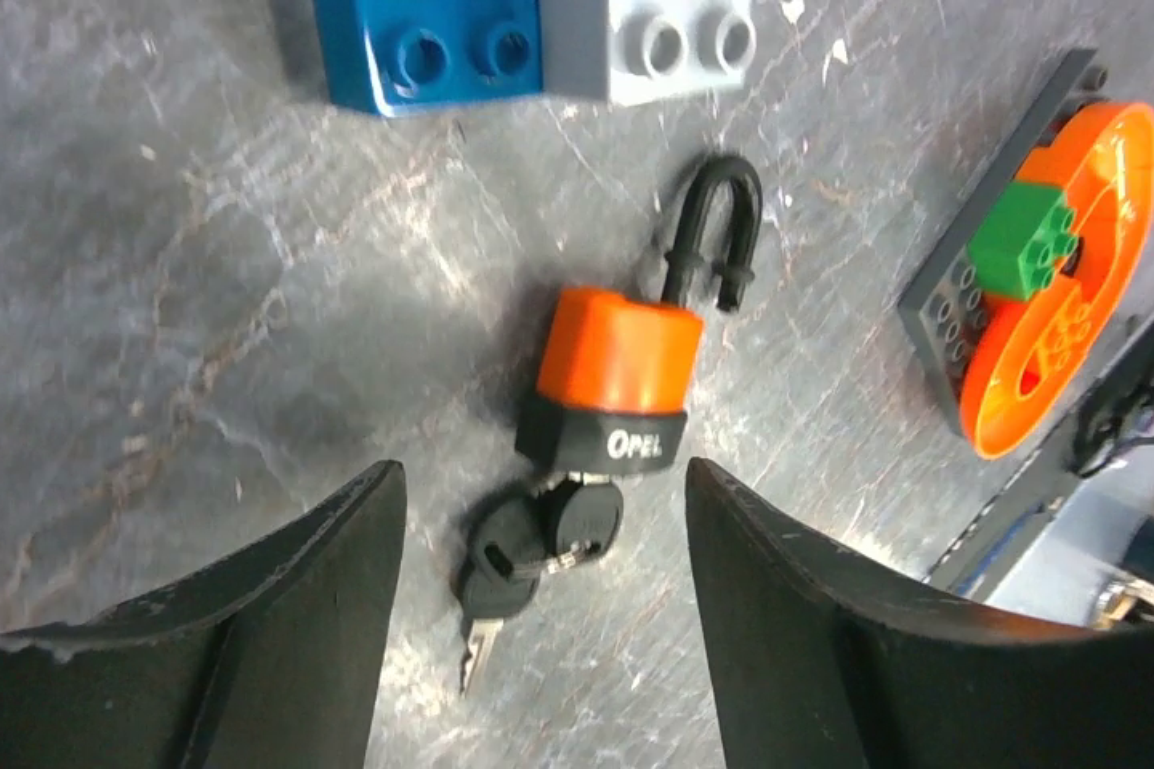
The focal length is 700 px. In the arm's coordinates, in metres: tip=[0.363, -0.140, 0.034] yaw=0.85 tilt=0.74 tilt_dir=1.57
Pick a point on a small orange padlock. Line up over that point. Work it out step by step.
Small orange padlock: pixel (605, 417)
Going straight down, the gripper lands at: (482, 425)
Error right in the picture ≈ 0.019 m
Error up in the picture ≈ 0.006 m
Picture right, in the arm's axes = (cos(yaw), sin(yaw)) = (cos(0.85), sin(0.85)) = (0.660, 0.751)
Picture up, in the arm's axes = (-sin(yaw), cos(yaw)) = (-0.751, 0.660)
Move = error right * picture right + error up * picture up = 0.019 * (0.660, 0.751) + 0.006 * (-0.751, 0.660) = (0.008, 0.018) m
Goal = tip + move = (0.363, -0.140) + (0.008, 0.018) = (0.371, -0.122) m
Length of the move = sqrt(0.008^2 + 0.018^2) = 0.01970 m
Lined up to begin with (within 0.02 m)? 0.01970 < 0.02, so yes
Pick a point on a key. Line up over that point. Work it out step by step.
Key: pixel (497, 599)
Going straight down, the gripper lands at: (482, 425)
Error right in the picture ≈ -0.001 m
Error up in the picture ≈ -0.052 m
Picture right, in the arm's axes = (cos(yaw), sin(yaw)) = (cos(0.85), sin(0.85)) = (0.660, 0.751)
Picture up, in the arm's axes = (-sin(yaw), cos(yaw)) = (-0.751, 0.660)
Move = error right * picture right + error up * picture up = -0.001 * (0.660, 0.751) + (-0.052) * (-0.751, 0.660) = (0.038, -0.035) m
Goal = tip + move = (0.363, -0.140) + (0.038, -0.035) = (0.401, -0.175) m
Length of the move = sqrt(0.038^2 + (-0.035)^2) = 0.052 m
Lined up to begin with (within 0.02 m)? 0.052 >= 0.02, so no
